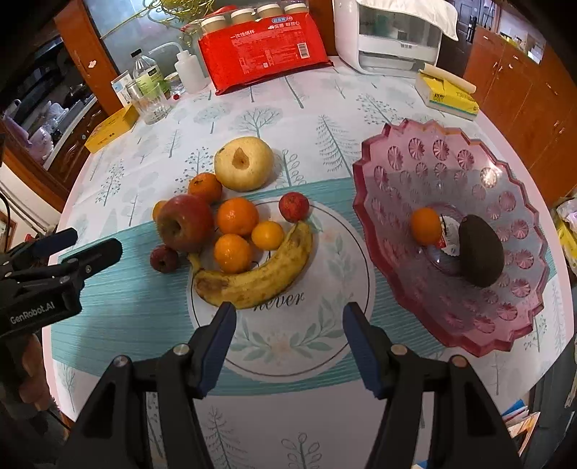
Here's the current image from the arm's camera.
The real-world distance between point (x=377, y=220) and point (x=431, y=341) is approximately 14 cm.
Measured point to point, point (x=471, y=305) and point (x=375, y=100) are 39 cm apart.
Of point (x=375, y=100) and point (x=377, y=220), the more distant from the viewpoint is point (x=375, y=100).
In camera coordinates, point (x=327, y=218) has a depth of 25 cm.
Seen from the camera, of point (x=431, y=341) and point (x=140, y=204) the further one is point (x=140, y=204).
Measured from the camera, point (x=127, y=270) is 25 cm away.
